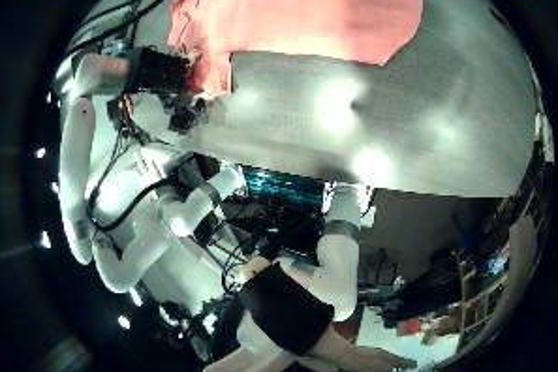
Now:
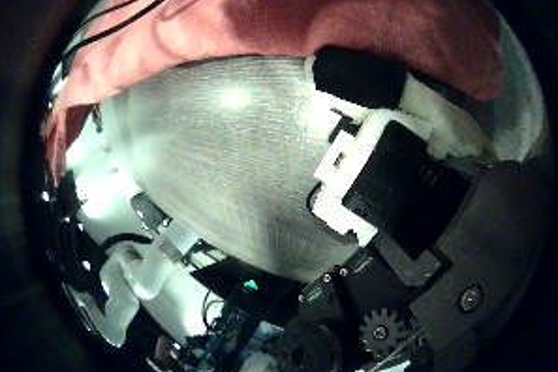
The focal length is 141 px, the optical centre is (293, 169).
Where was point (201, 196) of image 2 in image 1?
[271, 113]
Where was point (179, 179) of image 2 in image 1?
[257, 108]
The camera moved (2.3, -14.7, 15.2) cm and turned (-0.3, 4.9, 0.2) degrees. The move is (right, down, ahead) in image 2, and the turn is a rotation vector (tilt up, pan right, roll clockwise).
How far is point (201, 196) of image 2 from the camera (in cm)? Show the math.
Match in image 1: (271, 113)
Lens distortion: too large to triangulate
Estimated depth ≈ 12.8 cm
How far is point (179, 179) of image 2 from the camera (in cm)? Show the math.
Match in image 1: (257, 108)
Lens distortion: too large to triangulate
Estimated depth ≈ 13.2 cm
